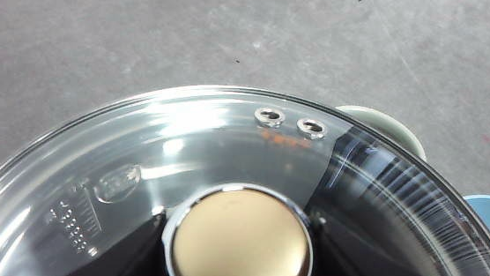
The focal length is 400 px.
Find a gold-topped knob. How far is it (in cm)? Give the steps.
Pixel: (241, 249)
Edge pixels: (172, 254), (309, 254)
Size in pixels = 309 - 172 = 137 px
True size: about 3.5 cm
Distance from the camera = focal length * true size / size in pixels = 400 * 3.5 / 137 = 10.2 cm
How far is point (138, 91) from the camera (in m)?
0.413
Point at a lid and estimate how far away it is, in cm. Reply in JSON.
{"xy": [296, 218], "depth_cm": 10.9}
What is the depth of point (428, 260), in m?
0.156
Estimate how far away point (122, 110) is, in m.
0.185
